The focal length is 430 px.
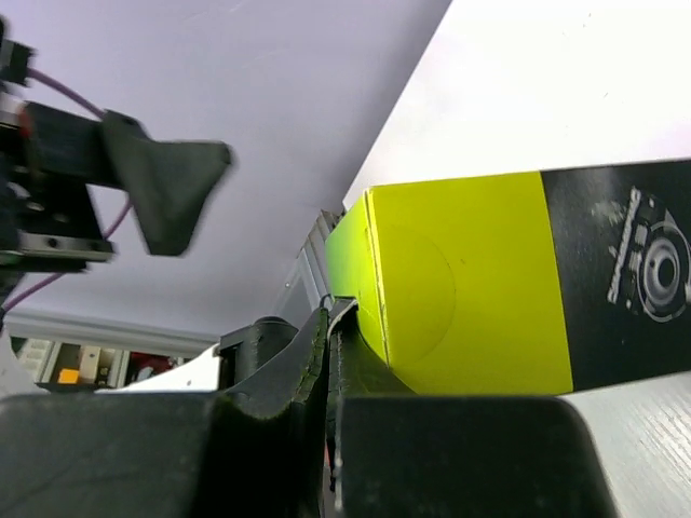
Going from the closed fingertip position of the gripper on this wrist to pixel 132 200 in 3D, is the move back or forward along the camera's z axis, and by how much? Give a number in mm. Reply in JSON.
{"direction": "forward", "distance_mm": 79}

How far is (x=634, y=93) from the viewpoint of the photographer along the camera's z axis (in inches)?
10.40

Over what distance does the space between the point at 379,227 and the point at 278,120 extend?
492 millimetres

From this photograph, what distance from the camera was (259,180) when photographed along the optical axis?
0.598 m

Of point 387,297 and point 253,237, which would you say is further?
point 253,237

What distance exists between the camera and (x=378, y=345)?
9.7 centimetres

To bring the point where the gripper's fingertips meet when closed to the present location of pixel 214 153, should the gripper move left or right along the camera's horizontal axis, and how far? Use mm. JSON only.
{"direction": "left", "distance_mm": 56}

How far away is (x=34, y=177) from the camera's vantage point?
0.207 meters

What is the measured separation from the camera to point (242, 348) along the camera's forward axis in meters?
0.381

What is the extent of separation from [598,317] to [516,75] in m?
0.321

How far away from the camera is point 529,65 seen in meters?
0.348

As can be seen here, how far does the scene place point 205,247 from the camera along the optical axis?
64.9cm

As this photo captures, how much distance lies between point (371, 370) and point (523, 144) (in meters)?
0.304

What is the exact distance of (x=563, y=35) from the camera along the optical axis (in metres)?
0.325

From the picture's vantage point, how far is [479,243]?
0.099 metres

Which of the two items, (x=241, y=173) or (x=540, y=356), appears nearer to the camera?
(x=540, y=356)

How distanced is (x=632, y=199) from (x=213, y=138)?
1.722ft

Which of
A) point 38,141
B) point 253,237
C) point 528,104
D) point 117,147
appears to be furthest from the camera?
point 253,237

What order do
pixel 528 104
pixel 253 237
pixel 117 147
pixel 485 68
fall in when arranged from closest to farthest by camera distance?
pixel 117 147 → pixel 528 104 → pixel 485 68 → pixel 253 237

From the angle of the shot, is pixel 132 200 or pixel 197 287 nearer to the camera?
pixel 132 200

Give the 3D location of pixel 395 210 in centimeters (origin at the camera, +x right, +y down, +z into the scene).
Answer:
(1.1, -1.2, 9.8)

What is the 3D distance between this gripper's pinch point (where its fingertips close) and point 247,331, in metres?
0.259

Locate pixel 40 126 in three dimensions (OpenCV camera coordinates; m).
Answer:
(-0.157, -0.069, 0.216)

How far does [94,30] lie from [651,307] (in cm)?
54.2

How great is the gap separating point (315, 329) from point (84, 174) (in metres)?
0.177

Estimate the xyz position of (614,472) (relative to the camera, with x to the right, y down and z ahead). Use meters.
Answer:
(0.143, 0.113, 0.226)

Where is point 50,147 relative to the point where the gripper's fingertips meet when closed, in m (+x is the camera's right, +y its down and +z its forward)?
(-0.145, -0.077, 0.064)
